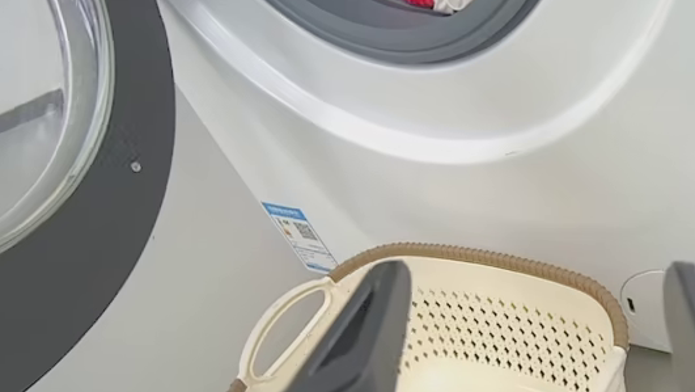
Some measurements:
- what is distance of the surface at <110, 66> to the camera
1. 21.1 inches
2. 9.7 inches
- 1
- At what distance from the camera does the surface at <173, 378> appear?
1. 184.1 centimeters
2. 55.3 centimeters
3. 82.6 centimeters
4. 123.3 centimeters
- 3
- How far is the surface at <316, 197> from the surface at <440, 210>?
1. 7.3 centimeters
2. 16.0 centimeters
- 2
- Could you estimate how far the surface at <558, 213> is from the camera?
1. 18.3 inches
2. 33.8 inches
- 1
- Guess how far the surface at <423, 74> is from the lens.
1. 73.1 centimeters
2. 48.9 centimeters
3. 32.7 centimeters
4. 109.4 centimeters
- 2
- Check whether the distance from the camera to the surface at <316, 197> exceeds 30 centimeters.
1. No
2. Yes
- 2
